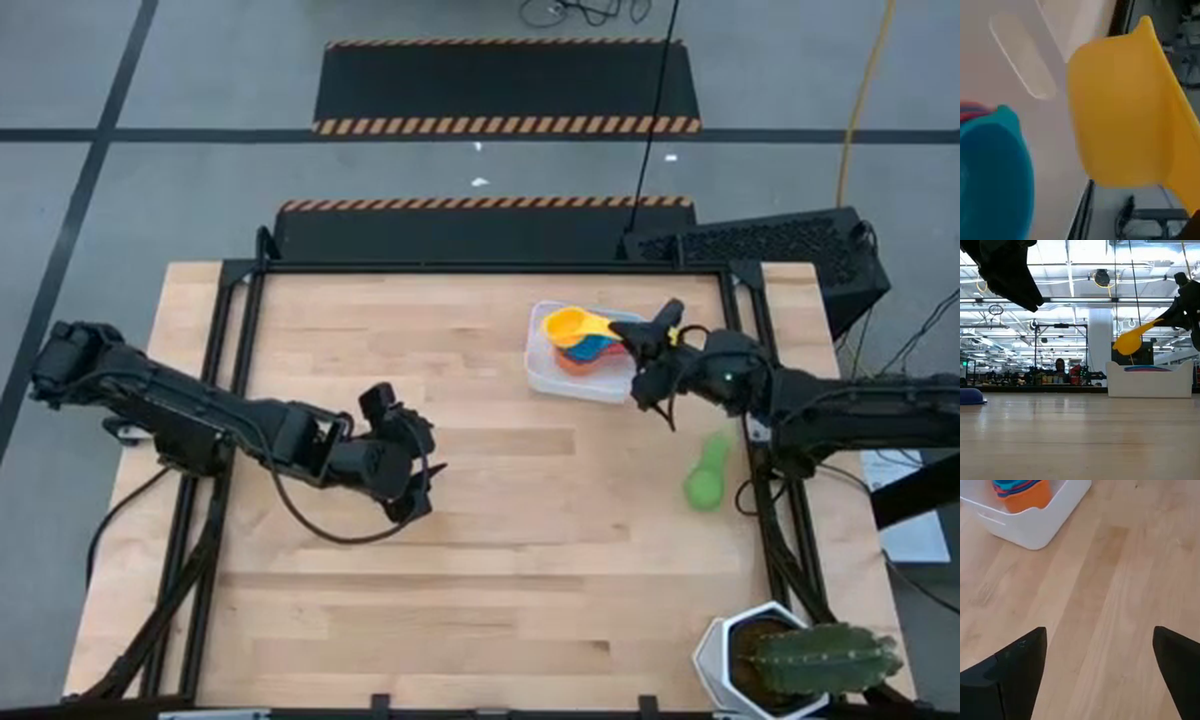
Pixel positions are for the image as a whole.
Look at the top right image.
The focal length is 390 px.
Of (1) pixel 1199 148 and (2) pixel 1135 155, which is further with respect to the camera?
(2) pixel 1135 155

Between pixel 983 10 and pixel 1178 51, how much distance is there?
3730 mm

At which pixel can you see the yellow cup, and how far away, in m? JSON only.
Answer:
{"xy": [1130, 107], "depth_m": 0.115}

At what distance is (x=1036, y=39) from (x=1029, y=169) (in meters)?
0.07

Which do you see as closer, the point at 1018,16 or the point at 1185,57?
the point at 1018,16

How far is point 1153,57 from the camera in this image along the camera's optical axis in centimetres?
11.3

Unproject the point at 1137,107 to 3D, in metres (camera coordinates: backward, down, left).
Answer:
(-0.114, -0.004, -0.017)

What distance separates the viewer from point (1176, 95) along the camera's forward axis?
10.7 centimetres

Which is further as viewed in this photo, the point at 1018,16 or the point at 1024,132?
the point at 1024,132

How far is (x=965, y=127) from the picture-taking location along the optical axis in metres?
0.18

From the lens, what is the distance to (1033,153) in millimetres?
267

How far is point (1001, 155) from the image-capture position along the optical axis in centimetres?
20.4

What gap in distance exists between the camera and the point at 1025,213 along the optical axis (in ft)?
0.68

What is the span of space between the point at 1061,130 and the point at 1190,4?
14.133 ft

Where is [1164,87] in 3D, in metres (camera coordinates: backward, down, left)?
(-0.110, -0.009, -0.024)

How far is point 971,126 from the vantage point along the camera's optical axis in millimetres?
180

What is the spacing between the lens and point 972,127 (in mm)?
182
